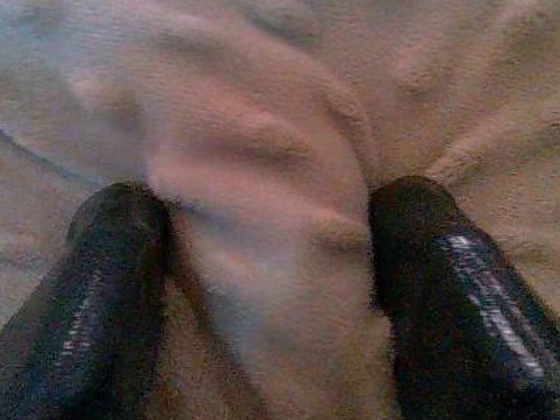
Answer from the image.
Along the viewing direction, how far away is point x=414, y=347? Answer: 8.0 centimeters
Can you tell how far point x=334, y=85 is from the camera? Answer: 9.8 centimeters
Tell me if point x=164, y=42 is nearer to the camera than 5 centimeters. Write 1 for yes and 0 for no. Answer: 0
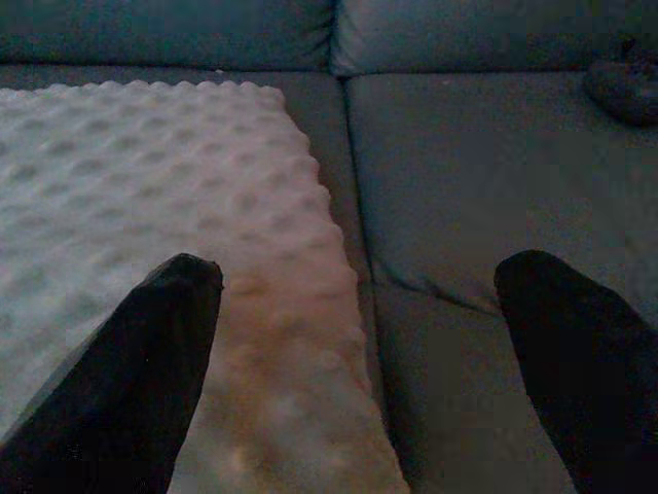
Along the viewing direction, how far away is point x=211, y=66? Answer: 41.3 centimeters
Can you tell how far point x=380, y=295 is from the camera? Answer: 23.1 centimeters
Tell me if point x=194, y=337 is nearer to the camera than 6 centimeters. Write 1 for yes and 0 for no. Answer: 0
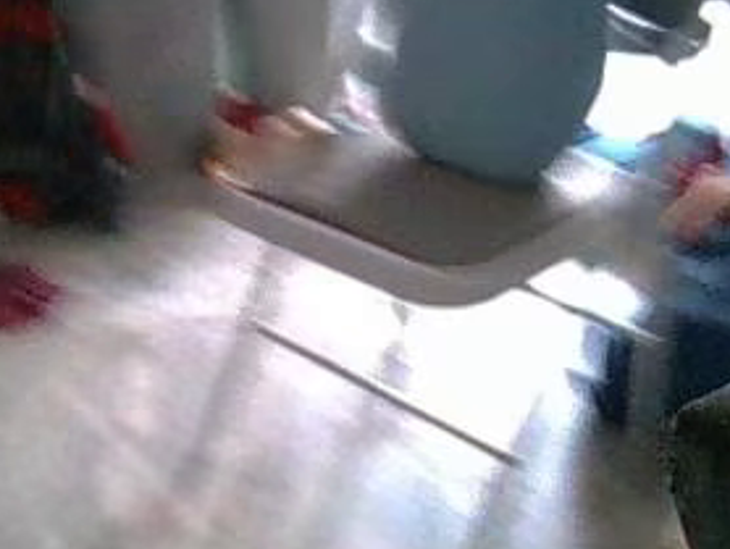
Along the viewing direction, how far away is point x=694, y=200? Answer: 143.3 centimeters
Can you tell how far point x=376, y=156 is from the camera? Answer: 117.7 centimeters
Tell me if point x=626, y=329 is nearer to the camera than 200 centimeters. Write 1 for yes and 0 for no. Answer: 1
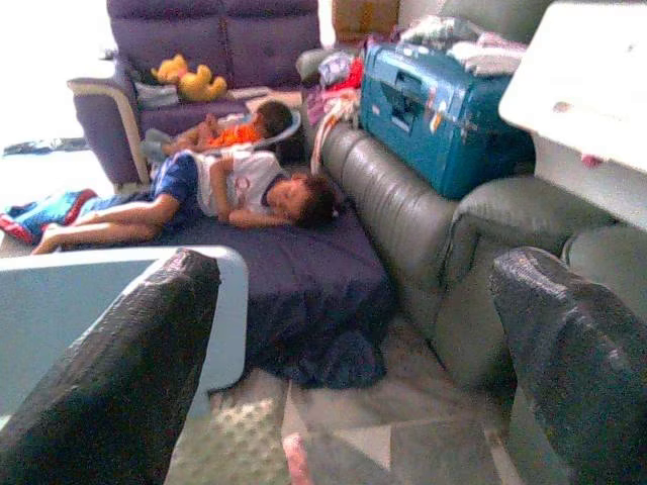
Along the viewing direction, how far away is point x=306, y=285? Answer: 100.5 centimeters
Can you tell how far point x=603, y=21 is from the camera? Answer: 59.5 centimeters
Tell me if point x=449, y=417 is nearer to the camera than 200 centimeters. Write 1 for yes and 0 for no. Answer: 1
